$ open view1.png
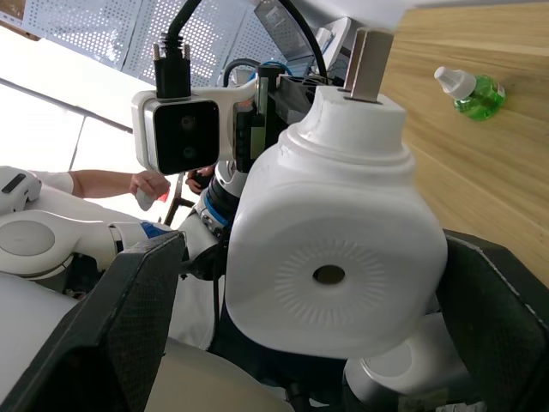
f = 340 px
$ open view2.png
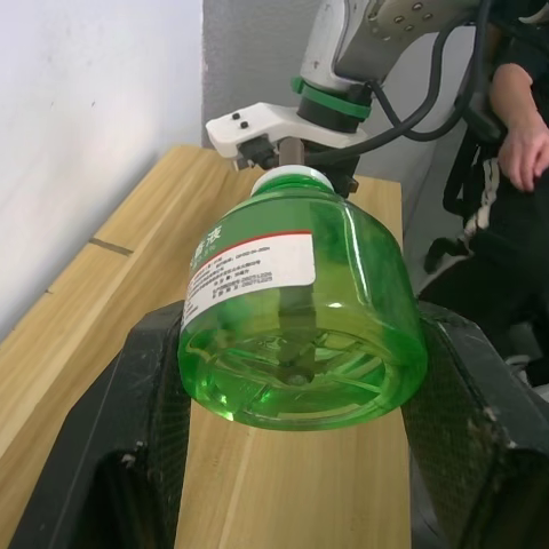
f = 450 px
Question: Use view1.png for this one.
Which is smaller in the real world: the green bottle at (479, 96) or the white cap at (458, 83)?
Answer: white cap

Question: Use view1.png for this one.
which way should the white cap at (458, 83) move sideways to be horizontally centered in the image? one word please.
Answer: left

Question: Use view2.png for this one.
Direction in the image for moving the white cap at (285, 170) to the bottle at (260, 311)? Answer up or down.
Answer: down

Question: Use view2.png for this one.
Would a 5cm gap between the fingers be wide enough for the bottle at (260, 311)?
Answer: yes

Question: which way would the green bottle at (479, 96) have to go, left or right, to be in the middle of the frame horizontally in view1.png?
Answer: left

